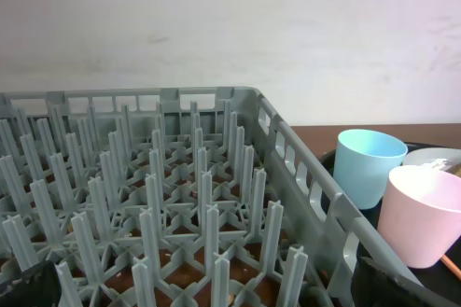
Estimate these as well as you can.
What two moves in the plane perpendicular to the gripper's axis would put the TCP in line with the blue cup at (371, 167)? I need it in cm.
Right 18.8 centimetres and down 8.0 centimetres

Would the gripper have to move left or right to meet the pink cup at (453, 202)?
Right

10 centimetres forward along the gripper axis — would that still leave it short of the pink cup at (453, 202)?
Yes

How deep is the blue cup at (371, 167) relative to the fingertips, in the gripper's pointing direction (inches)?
About 9.5 inches

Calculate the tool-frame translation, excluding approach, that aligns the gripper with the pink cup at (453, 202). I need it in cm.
Right 23.8 centimetres and down 8.6 centimetres

